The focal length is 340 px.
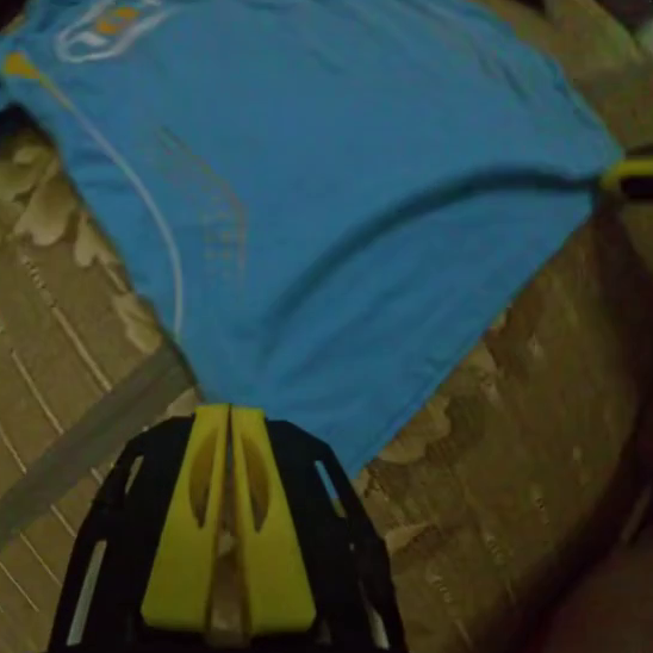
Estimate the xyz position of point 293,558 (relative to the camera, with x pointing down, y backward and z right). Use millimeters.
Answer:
(50, -62, -5)

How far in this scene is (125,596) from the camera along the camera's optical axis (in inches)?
1.70

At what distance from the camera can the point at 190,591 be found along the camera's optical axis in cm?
4.8

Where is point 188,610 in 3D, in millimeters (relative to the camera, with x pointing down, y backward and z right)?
(54, -45, -24)

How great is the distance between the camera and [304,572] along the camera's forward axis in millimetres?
59

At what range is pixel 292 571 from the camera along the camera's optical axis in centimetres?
5.9

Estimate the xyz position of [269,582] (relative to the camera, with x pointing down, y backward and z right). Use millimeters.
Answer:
(53, -56, -9)

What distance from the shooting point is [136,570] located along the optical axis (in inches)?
1.95

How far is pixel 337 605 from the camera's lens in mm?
54

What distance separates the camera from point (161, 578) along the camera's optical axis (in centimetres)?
4.9

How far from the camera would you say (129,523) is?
2.35 inches

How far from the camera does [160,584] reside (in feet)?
0.156
